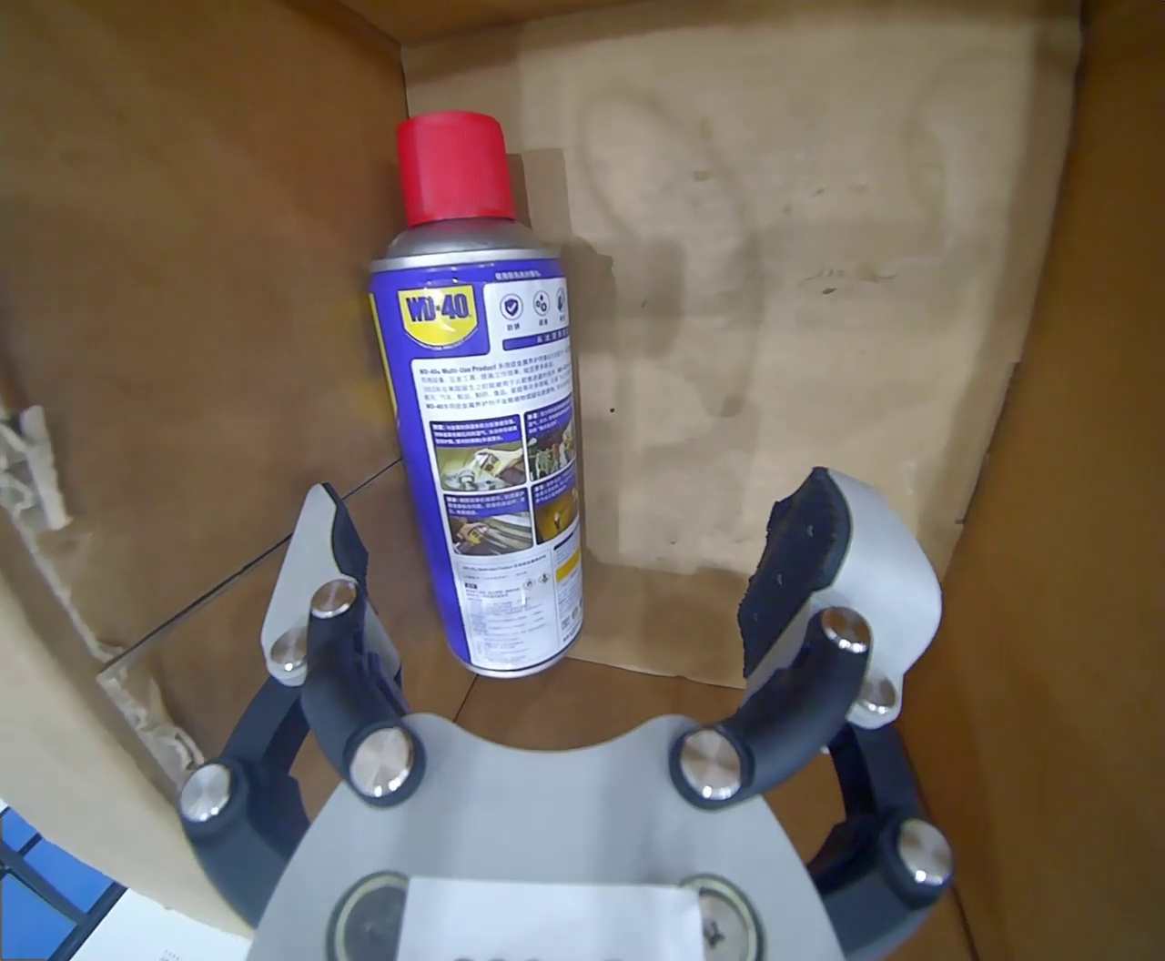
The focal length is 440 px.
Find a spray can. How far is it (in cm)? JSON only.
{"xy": [491, 408], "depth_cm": 13.0}
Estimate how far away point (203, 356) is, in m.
0.095
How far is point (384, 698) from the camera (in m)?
0.070
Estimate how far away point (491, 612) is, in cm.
16.0
